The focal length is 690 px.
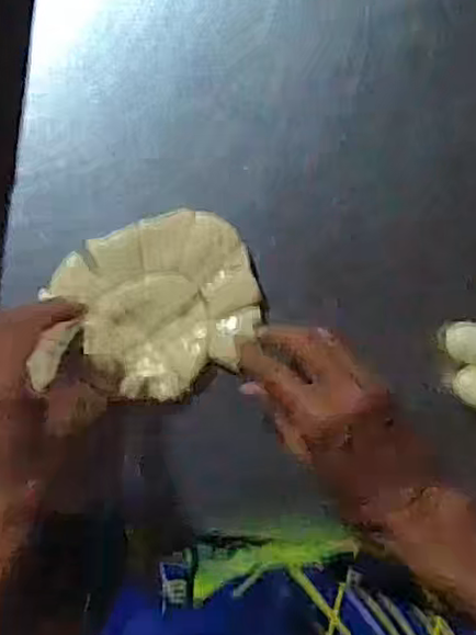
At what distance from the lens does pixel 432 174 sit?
0.54 metres

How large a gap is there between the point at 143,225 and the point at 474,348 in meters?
0.26

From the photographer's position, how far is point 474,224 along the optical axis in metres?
0.54

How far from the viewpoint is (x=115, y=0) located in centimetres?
52.2

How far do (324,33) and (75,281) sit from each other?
10.95 inches

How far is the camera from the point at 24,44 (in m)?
0.52

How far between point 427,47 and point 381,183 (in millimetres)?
114

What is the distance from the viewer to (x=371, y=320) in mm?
545

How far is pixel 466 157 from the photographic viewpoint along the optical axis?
0.53 m

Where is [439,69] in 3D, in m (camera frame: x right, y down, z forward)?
(0.158, -0.197, 0.530)

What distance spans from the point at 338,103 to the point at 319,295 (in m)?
0.15

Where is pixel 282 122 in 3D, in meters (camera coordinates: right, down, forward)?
(0.035, -0.158, 0.537)

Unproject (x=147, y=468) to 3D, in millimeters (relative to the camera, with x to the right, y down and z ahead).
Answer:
(-67, 106, 524)

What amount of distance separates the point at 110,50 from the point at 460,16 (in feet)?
0.92

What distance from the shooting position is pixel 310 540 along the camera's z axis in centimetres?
52.0

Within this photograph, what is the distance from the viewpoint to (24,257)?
529mm

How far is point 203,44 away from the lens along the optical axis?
0.53m

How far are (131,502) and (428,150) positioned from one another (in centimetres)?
34.5
